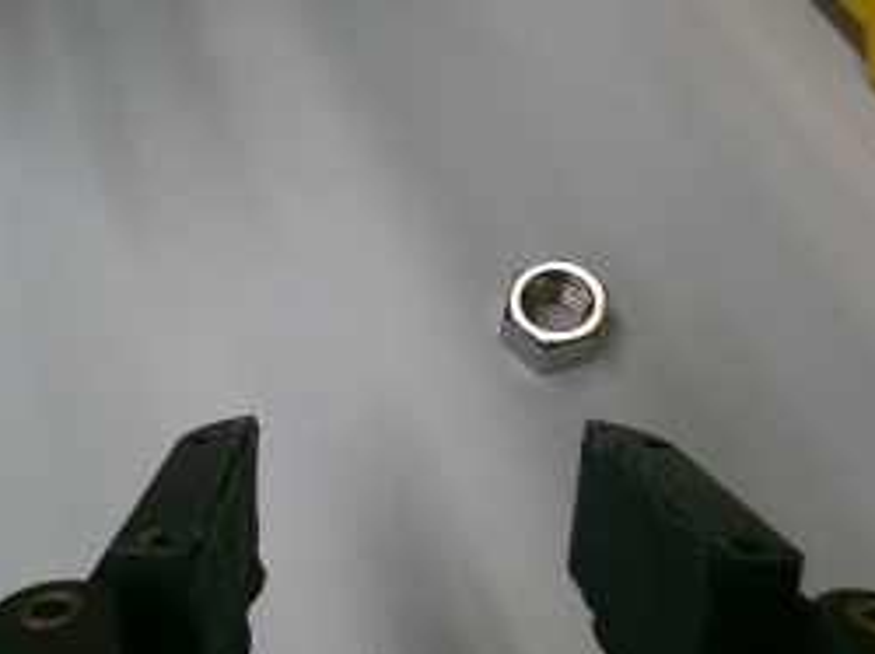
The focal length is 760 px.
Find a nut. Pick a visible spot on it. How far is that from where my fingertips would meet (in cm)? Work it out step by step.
Where the fingertips would meet: pixel (403, 464), depth ~ 11.2 cm
Nut: pixel (551, 347), depth ~ 16.1 cm
Ahead = object depth - fingertip depth = 16.1 - 11.2 = 4.9 cm
Right of the fingertips ~ 3.5 cm
Down from the fingertips ~ -2.2 cm
Distance = sqrt(ahead**2 + right**2 + down**2) = sqrt(4.9**2 + 3.5**2 + (-2.2)**2) = 6.4 cm
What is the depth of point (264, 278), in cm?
19.0
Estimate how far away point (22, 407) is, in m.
0.183
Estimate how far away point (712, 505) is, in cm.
7.6
